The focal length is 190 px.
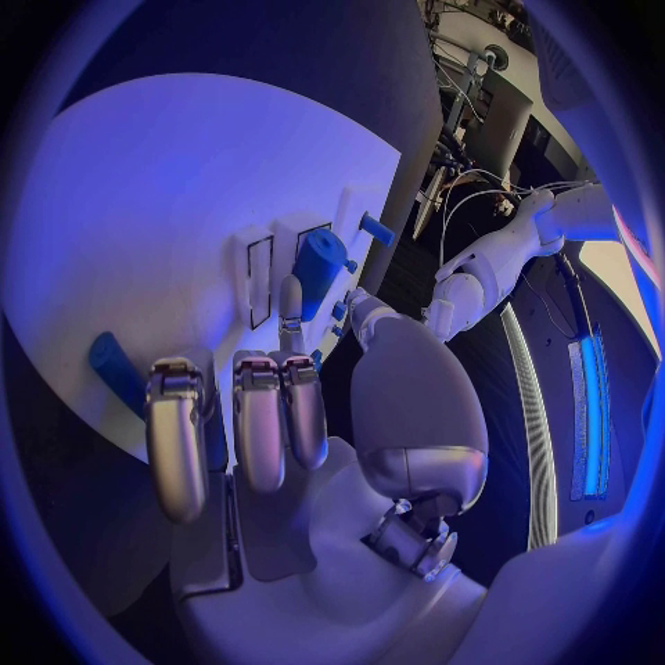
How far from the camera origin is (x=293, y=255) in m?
0.117

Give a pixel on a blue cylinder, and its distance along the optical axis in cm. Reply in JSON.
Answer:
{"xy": [320, 265], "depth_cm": 11.2}

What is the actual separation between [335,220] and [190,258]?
135mm

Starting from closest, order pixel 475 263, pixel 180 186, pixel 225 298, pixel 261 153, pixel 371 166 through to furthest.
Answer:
pixel 180 186
pixel 261 153
pixel 225 298
pixel 371 166
pixel 475 263

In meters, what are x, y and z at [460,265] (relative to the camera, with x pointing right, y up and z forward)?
(0.251, 0.100, 0.292)

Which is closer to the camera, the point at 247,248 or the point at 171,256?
the point at 171,256

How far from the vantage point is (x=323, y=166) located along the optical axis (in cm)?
11.9

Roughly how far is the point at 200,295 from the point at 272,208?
0.059 metres

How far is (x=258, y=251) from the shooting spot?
0.096 m

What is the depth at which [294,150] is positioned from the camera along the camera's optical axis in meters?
0.091

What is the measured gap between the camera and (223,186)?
70 mm

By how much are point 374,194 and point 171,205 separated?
23.1 centimetres

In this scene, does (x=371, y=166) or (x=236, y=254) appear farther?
(x=371, y=166)

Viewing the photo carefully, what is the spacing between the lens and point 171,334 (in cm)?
7.9

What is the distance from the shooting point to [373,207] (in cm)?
23.3

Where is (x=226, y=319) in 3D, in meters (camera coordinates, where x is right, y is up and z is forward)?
(-0.067, 0.006, 0.113)

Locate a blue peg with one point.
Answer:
(118, 371)

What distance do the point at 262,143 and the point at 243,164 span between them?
0.046ft

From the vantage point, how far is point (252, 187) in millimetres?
84
